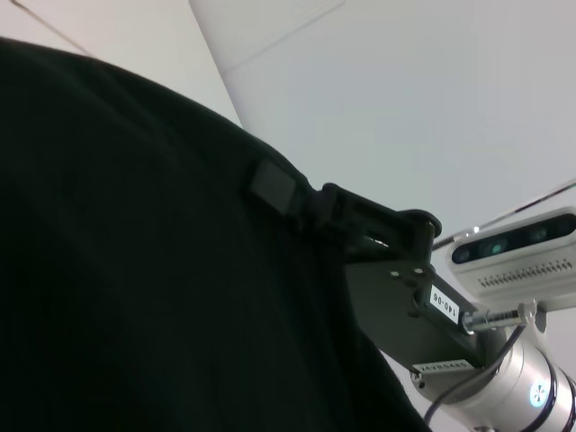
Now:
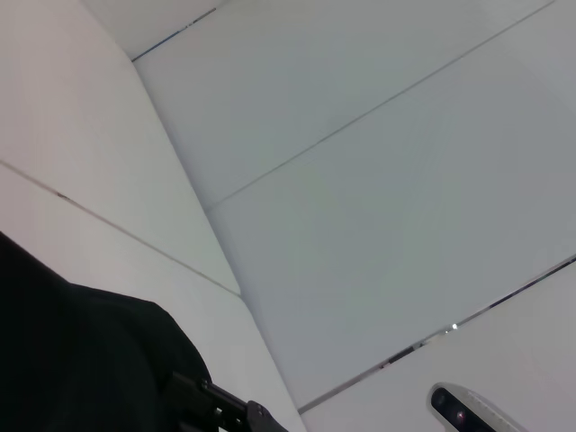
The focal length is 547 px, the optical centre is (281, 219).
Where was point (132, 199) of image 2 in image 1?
[126, 35]
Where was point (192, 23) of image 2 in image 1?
out of view
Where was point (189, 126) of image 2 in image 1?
out of view
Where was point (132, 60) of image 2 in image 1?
out of view
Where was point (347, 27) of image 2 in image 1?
out of view
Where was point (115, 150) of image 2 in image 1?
out of view
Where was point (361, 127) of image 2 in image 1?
out of view
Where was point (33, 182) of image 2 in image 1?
out of view
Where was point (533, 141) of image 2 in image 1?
out of view
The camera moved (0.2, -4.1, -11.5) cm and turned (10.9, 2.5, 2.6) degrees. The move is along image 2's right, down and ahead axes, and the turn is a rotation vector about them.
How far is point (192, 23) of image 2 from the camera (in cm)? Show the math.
Match in image 1: out of view, so can't triangulate
Depth ~ 111.6 cm
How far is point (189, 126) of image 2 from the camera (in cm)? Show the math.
Match in image 1: out of view, so can't triangulate
Depth ~ 105.1 cm
